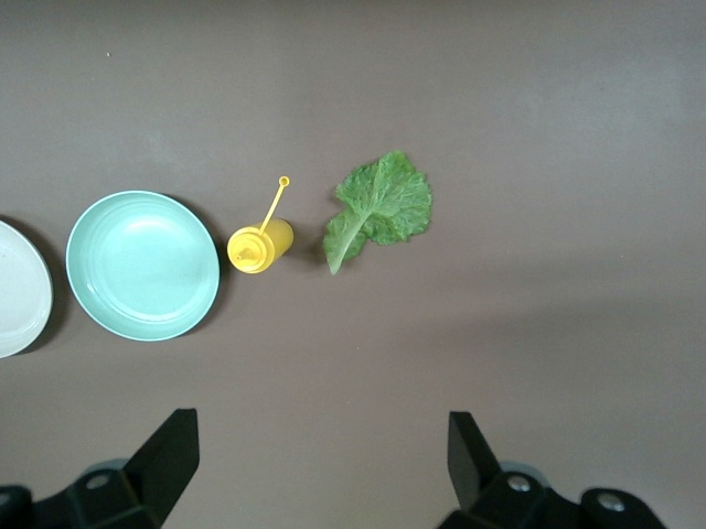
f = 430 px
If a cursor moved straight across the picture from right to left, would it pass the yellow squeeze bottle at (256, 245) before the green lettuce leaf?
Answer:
no
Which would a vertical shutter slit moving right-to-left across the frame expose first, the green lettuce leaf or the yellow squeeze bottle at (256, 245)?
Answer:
the green lettuce leaf
